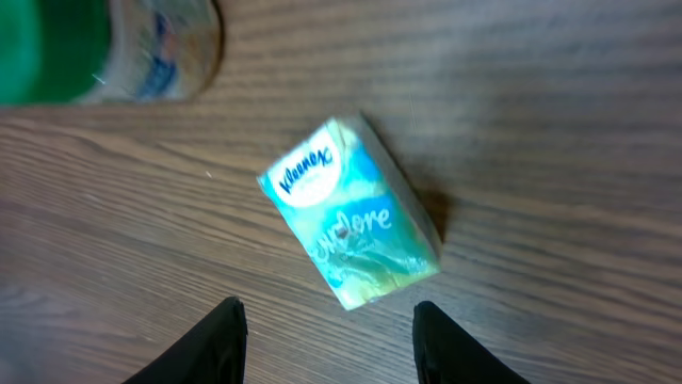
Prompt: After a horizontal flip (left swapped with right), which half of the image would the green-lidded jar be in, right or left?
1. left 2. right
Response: 2. right

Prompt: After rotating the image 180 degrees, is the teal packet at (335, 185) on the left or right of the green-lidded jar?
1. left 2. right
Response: 1. left

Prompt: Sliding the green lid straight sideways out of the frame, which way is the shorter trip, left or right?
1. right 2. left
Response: 2. left

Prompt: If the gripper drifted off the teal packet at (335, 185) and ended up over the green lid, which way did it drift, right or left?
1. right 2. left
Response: 2. left

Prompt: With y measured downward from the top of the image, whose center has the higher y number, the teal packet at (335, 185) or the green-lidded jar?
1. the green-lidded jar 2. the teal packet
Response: 2. the teal packet

